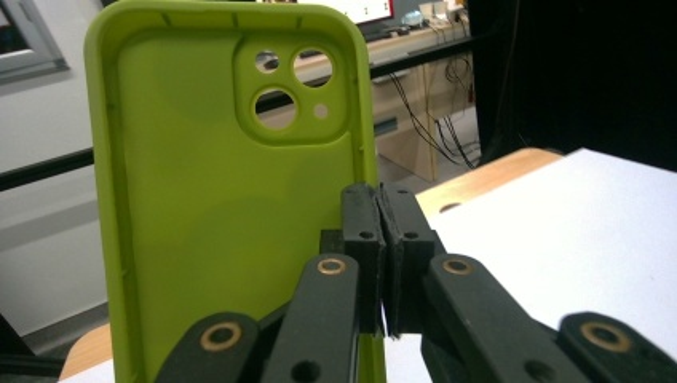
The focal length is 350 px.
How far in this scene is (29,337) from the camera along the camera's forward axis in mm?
1318

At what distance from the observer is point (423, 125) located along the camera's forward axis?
1.701 meters

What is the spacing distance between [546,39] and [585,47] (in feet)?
0.435

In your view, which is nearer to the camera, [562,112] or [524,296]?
[524,296]

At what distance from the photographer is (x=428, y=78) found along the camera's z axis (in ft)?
5.307

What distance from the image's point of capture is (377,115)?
1.595 m

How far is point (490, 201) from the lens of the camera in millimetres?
497

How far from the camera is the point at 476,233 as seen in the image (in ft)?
1.453

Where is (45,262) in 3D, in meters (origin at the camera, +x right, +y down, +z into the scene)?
(-1.064, 0.260, 1.243)

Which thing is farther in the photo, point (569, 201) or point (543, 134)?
point (543, 134)

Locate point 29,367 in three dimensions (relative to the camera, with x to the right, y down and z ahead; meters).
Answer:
(-0.936, 0.536, 1.043)

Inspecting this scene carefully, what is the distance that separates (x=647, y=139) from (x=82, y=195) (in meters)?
1.999

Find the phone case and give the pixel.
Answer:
[198, 198]

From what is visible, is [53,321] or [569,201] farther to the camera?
[53,321]

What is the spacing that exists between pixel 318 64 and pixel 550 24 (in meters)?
0.876

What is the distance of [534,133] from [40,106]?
1.819 meters

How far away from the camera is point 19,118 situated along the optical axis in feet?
3.570

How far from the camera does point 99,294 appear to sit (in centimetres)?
136.0
